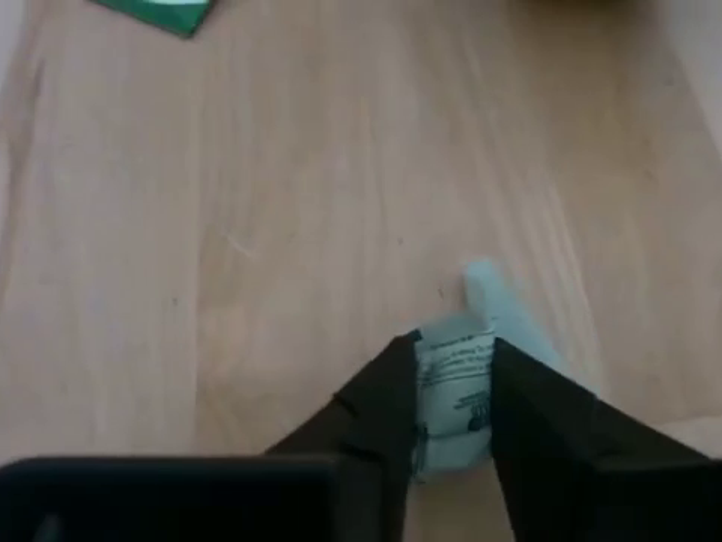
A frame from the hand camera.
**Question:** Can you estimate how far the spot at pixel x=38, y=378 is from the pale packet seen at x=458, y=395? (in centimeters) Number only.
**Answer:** 8.4

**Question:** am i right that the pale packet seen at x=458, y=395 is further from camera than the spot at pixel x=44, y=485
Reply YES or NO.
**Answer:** YES

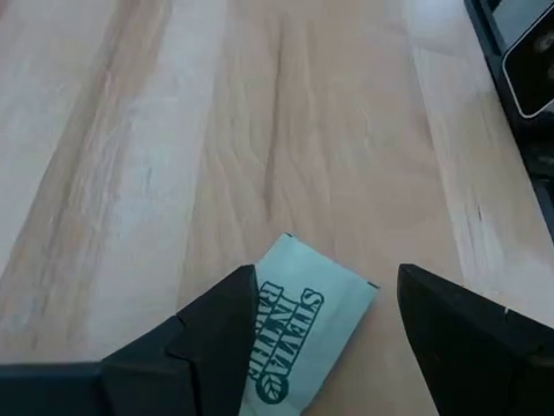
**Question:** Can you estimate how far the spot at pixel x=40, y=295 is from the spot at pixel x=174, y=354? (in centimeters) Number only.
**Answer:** 5.1

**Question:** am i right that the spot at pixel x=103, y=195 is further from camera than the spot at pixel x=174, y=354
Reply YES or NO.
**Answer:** YES

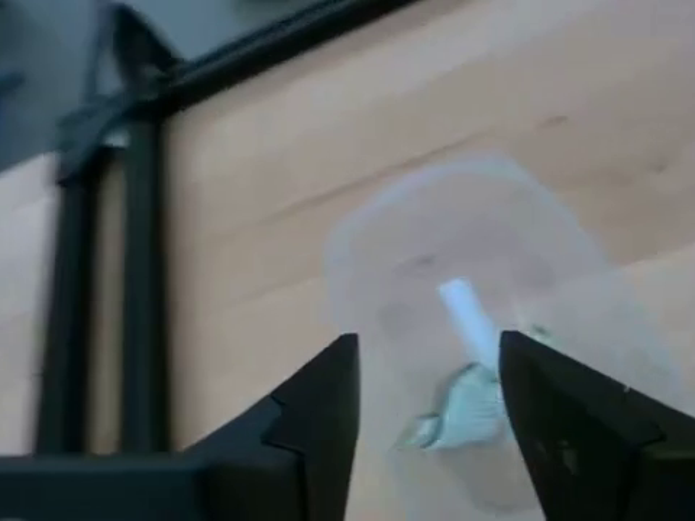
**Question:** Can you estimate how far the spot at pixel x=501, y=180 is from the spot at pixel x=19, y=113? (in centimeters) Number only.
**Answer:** 284.3

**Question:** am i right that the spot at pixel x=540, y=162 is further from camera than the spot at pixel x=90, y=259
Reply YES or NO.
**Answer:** NO

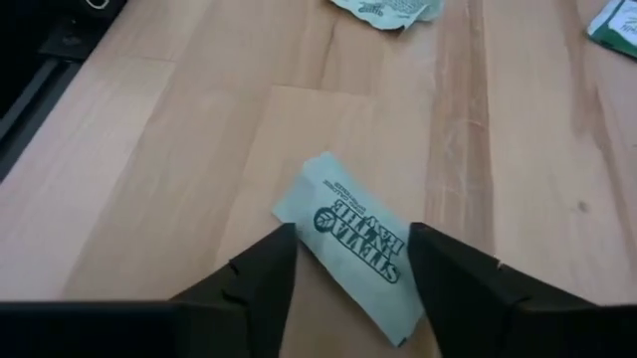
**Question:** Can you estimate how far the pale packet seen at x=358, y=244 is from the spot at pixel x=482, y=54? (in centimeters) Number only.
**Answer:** 9.0

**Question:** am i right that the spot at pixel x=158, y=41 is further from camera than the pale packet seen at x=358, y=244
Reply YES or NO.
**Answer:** YES

